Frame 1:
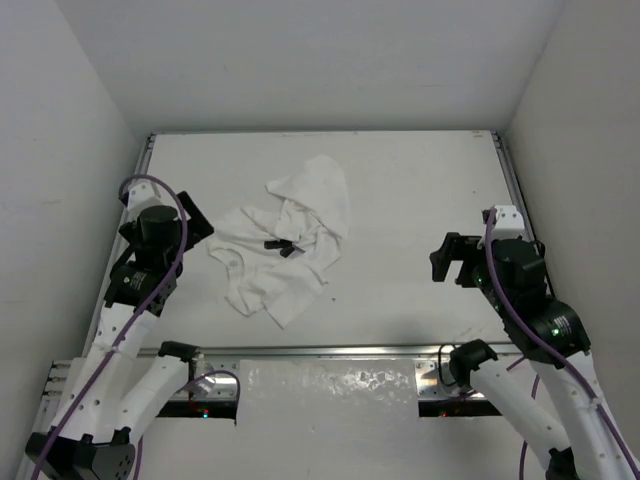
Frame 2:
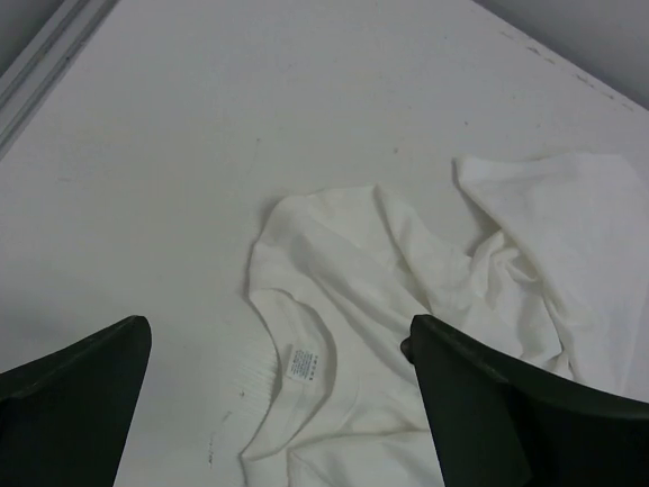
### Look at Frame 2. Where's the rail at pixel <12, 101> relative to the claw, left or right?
left

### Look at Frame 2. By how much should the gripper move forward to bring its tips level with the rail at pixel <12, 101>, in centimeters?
approx. 28.0 cm

